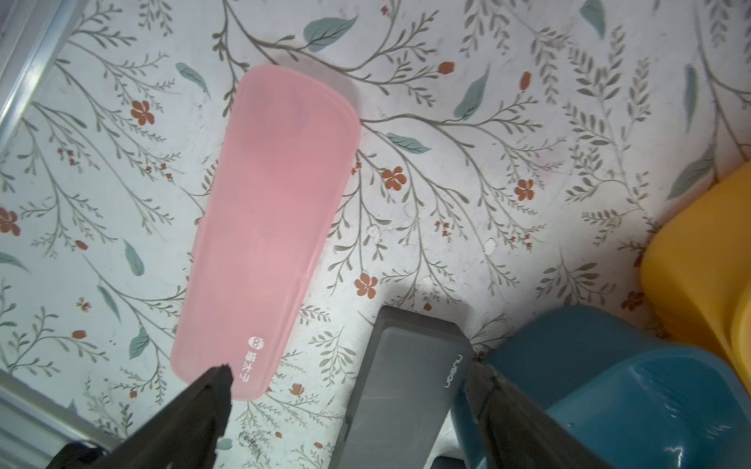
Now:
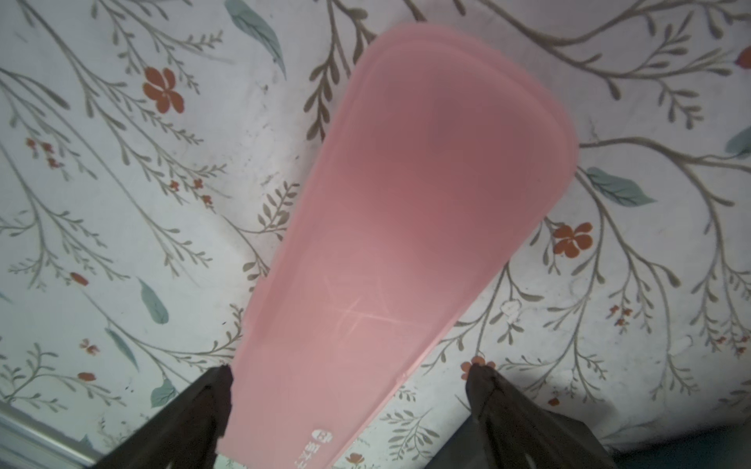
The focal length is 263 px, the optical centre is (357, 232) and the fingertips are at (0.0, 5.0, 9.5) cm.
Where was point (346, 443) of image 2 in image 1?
[277, 350]
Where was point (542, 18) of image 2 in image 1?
[336, 60]
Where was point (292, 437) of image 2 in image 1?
[234, 347]
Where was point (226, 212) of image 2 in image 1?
[182, 183]
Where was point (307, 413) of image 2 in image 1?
[243, 323]
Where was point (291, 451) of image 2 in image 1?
[236, 363]
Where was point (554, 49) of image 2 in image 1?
[347, 73]
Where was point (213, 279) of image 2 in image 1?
[175, 233]
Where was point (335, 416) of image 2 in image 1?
[263, 322]
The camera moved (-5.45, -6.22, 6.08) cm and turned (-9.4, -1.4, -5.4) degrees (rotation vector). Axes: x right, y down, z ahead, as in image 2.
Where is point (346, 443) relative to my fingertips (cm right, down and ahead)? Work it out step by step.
In image 1: (277, 350)
Lens distortion: small
Corrected for the turn = (277, 350) rotated by (9.4, 1.4, 5.4) degrees = (280, 294)
Shift in y = 294 - 443 = -149 px
Pixels from centre = 294 - 232 = 62 px
Depth = (focal length * move down - pixels from centre * move ahead) / shift = (263 * (-6.22) - 62 * 6.08) / (-149) = (-1635.86 - 376.96) / (-149) = -2012.82 / (-149) = 13.5 cm
Right of the camera: about -0.5 cm
Down from the camera: about 10.2 cm
From the fingertips = (right, down, depth) - fingertips = (-0.5, 10.2, 13.5) - (0.0, 5.0, 9.5) = (-0.5, 5.2, 4.0) cm
Is that point where the fingertips would close? no
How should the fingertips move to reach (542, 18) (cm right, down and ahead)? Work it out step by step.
In image 1: (336, 60)
Lens distortion: small
Corrected for the turn = (336, 60) rotated by (9.4, 1.4, 5.4) degrees = (361, -11)
Shift in x = 361 - 542 = -181 px
Pixels from centre = 361 - 357 = 4 px
Depth = (focal length * move right - pixels from centre * move ahead) / shift = (263 * (-5.45) - 4 * 6.08) / (-181) = (-1433.35 - 24.32) / (-181) = -1457.67 / (-181) = 8.1 cm
Right of the camera: about 5.8 cm
Down from the camera: about -6.2 cm
From the fingertips = (right, down, depth) - fingertips = (5.8, -6.2, 8.1) - (0.0, 5.0, 9.5) = (5.8, -11.2, -1.4) cm
Is that point where the fingertips would close? no
